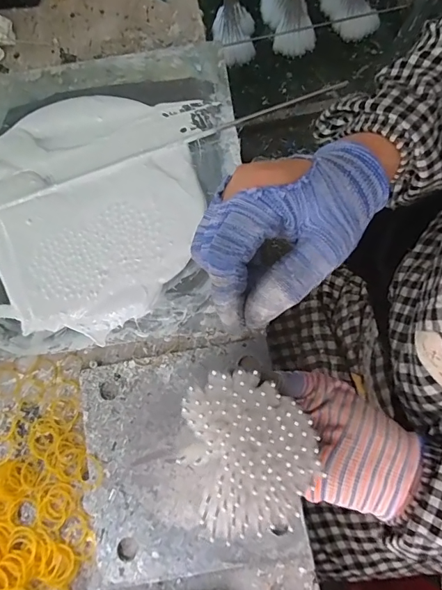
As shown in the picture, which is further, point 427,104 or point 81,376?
point 81,376

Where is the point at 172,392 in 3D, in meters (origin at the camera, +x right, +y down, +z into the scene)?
(-0.050, 0.094, 0.427)

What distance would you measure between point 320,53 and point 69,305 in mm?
1221

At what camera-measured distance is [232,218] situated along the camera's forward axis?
233 mm

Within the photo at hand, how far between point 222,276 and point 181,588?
32.0 centimetres

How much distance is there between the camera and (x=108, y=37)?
496 millimetres

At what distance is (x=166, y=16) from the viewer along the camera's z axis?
0.502 m

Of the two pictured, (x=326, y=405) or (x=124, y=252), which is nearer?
(x=326, y=405)

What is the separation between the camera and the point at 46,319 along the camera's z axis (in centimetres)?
43.5

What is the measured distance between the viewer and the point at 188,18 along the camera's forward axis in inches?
19.70

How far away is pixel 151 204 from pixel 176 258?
0.068 metres

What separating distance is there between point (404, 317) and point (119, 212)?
30.1 cm

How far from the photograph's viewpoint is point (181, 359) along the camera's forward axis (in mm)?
433

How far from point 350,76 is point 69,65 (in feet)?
3.356

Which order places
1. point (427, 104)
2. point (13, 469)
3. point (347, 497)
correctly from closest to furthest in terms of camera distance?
point (427, 104) < point (347, 497) < point (13, 469)

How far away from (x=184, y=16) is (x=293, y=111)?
0.709 meters

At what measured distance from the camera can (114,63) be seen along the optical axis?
0.485 m

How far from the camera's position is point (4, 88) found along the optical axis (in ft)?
1.568

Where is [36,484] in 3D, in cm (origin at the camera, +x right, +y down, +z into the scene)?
(-17.8, 18.0, 41.6)

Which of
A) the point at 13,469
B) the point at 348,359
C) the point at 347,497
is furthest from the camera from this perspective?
the point at 348,359

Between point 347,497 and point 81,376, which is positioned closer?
point 347,497

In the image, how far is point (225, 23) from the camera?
3.119ft

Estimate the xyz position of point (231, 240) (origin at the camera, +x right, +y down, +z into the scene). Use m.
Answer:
(0.005, -0.031, 0.230)
